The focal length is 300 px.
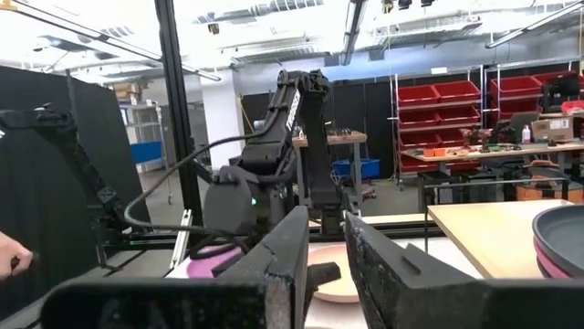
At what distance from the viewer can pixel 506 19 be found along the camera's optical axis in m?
4.109

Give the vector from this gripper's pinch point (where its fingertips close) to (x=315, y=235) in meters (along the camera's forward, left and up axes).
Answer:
(0.626, -0.044, -0.156)

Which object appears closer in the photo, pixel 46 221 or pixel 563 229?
pixel 563 229

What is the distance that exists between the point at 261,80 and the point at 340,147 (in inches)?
85.98

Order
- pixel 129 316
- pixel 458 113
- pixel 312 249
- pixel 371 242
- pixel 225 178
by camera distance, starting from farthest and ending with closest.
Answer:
1. pixel 458 113
2. pixel 312 249
3. pixel 225 178
4. pixel 371 242
5. pixel 129 316

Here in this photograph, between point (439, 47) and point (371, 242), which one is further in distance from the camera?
point (439, 47)

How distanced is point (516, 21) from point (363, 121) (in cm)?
259.4

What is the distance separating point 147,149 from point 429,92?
367.7 centimetres

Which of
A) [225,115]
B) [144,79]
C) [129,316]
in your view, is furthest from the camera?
[225,115]

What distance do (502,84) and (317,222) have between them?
3.836 m

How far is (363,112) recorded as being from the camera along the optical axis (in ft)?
13.393

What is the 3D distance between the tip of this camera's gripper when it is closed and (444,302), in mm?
66

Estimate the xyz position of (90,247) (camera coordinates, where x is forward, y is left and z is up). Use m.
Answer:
(2.423, 1.691, -0.683)

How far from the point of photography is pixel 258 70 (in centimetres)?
498.9

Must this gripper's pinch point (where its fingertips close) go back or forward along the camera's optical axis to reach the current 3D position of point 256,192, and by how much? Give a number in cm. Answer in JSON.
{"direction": "forward", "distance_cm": 23.9}

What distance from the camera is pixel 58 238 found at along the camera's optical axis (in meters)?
2.158

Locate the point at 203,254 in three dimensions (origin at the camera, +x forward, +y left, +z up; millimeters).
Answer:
(629, 192, -192)

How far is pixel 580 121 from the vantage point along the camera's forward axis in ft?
9.730

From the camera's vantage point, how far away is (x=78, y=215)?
2361mm

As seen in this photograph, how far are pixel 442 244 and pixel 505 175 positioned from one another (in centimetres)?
274.8

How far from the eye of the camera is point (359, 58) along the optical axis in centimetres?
470.0

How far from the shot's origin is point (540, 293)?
0.111ft

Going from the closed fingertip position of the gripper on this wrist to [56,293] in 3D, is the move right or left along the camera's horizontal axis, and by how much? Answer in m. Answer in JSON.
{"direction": "left", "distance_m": 0.040}

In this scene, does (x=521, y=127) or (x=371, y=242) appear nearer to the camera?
(x=371, y=242)

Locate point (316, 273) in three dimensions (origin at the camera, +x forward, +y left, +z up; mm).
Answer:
(328, -26, -121)

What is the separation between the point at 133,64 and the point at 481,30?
515.7cm

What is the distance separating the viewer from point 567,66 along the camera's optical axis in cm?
384.0
